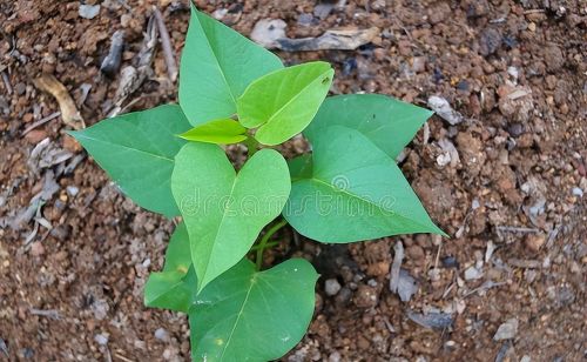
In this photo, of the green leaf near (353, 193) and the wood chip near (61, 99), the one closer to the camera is the green leaf.
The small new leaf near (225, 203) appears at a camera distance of 17 in.
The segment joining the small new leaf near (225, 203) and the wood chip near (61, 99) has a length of 8 in.
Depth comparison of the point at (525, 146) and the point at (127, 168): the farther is the point at (525, 146).
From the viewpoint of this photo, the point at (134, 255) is 22 in away.
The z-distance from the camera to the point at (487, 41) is 23 in.
